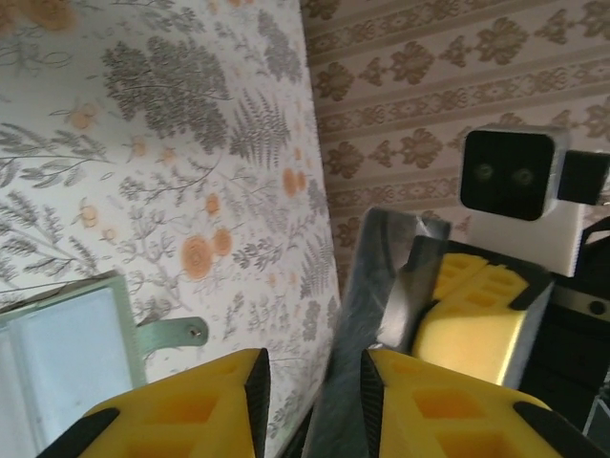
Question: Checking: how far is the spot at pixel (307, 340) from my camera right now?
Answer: 20.9 inches

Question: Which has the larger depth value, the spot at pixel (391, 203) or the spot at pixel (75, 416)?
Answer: the spot at pixel (391, 203)

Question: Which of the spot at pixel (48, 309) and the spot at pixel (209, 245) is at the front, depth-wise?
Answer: the spot at pixel (48, 309)

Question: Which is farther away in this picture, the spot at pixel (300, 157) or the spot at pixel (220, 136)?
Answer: the spot at pixel (300, 157)

